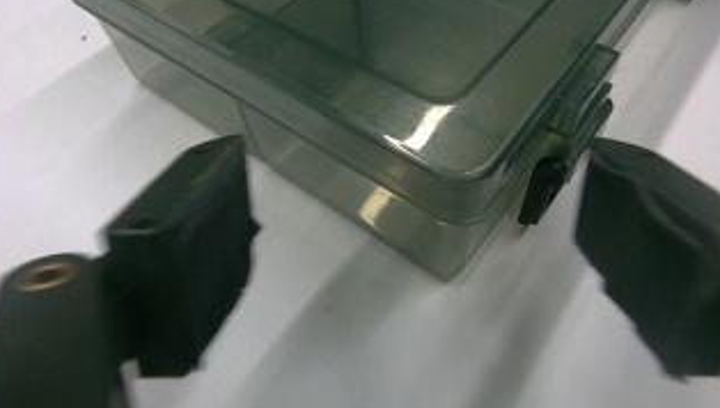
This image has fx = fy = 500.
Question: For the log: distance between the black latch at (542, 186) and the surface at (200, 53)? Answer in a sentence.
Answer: Taking depth into account, the black latch at (542, 186) and the surface at (200, 53) are 83 mm apart.

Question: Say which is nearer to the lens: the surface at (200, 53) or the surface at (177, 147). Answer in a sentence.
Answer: In the depth comparison of the surface at (200, 53) and the surface at (177, 147), the closer one is the surface at (200, 53).

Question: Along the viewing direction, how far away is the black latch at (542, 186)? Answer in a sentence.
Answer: The black latch at (542, 186) is at a depth of 110 mm.

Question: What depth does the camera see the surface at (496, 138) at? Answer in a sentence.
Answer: The distance between the lens and the surface at (496, 138) is 85 mm.

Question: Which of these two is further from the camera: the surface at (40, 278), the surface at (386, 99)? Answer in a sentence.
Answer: Ranking the surface at (40, 278) and the surface at (386, 99) by depth, the farther comes out as the surface at (386, 99).

